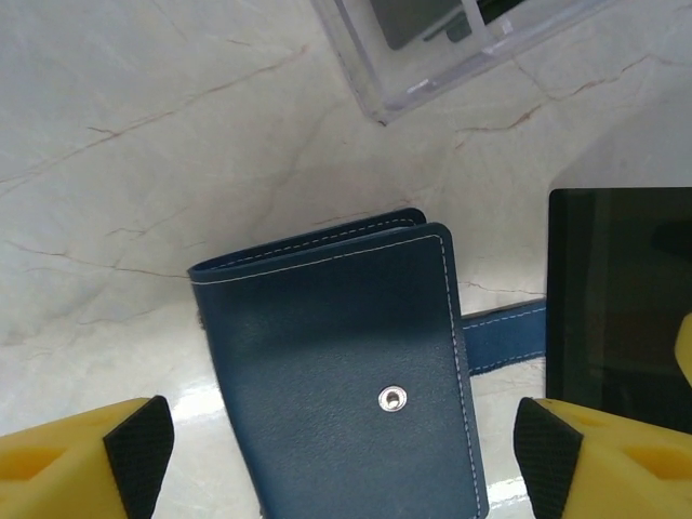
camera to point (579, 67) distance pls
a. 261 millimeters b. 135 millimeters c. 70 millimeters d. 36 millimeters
b
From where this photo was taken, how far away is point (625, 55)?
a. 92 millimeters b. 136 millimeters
b
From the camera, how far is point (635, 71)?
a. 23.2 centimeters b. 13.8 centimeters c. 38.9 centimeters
b
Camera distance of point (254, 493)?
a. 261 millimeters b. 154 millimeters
b
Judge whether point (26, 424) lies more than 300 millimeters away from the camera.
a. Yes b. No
b
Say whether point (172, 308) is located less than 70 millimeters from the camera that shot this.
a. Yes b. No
b
